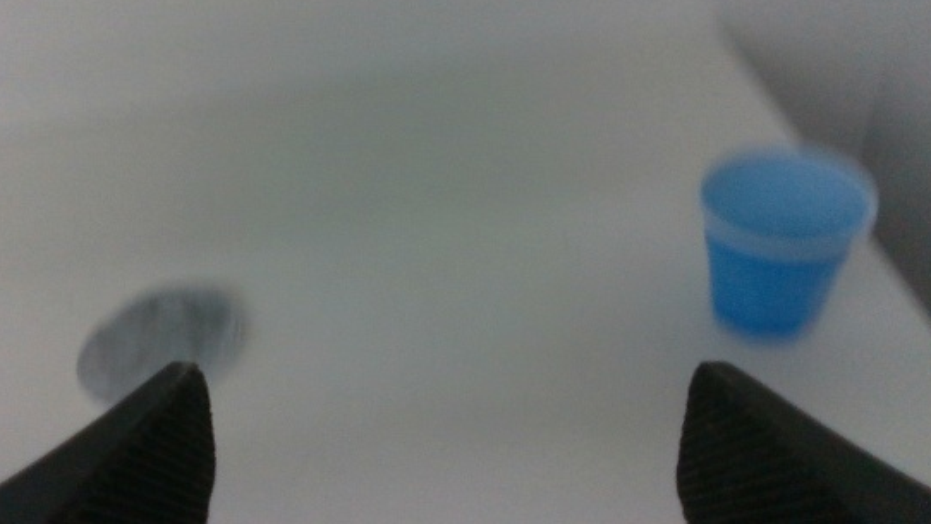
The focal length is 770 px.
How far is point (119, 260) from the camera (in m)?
0.493
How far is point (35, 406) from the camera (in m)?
0.412
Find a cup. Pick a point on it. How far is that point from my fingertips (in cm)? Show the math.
Where the fingertips would meet: pixel (442, 428), depth ~ 11.9 cm
Cup: pixel (789, 198), depth ~ 35.8 cm
Forward = object depth - fingertip depth = 35.8 - 11.9 = 23.9 cm
Right of the fingertips ~ 17.4 cm
Down from the fingertips ~ -4.1 cm
Distance = sqrt(forward**2 + right**2 + down**2) = sqrt(23.9**2 + 17.4**2 + (-4.1)**2) = 29.8 cm
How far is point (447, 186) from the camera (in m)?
0.491
